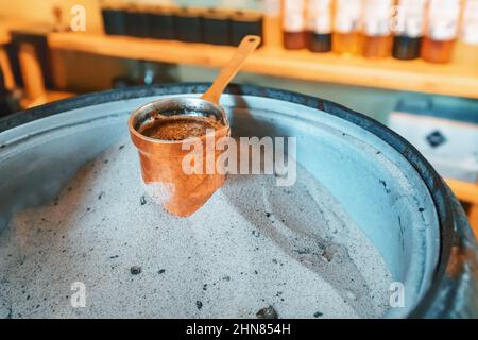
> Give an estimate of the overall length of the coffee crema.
63 millimeters.
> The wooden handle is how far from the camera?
626 millimeters.
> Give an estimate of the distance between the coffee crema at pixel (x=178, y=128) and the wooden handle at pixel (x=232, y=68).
71 millimeters.
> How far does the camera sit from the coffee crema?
594 millimeters.
